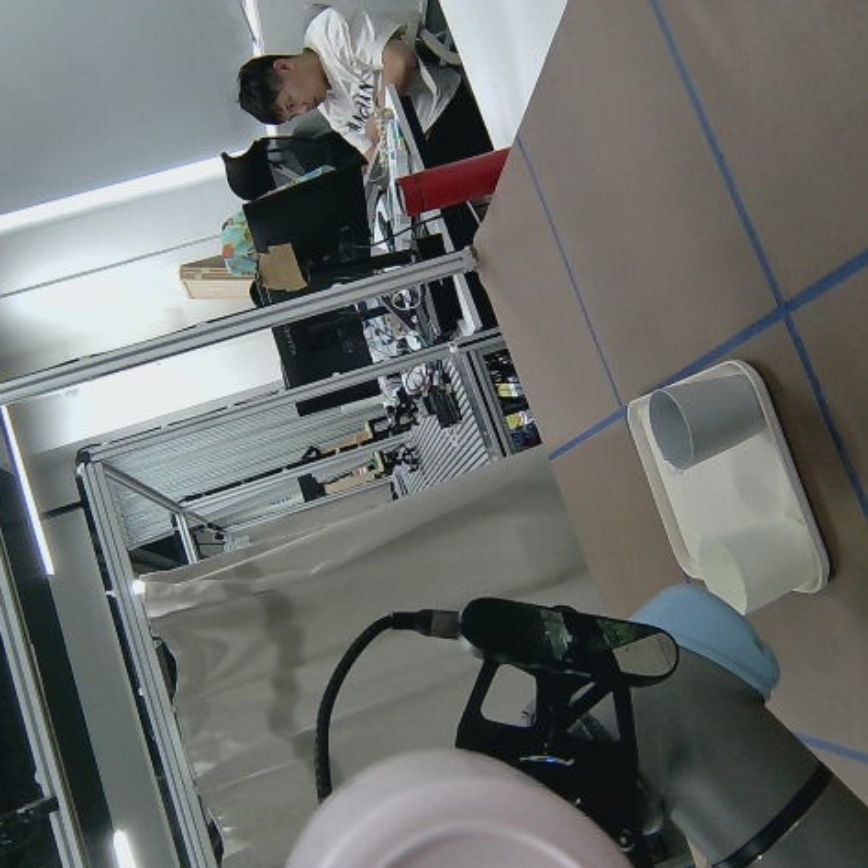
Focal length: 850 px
What's the range from the camera to the cup at 701,417? Reply in plain English.
0.730 m from the camera.
how long the cup at 701,417 is? Reply in plain English.
0.096 m end to end.
Judging by the image, how wide do you think the cup at 701,417 is? Reply in plain English.
0.066 m wide.
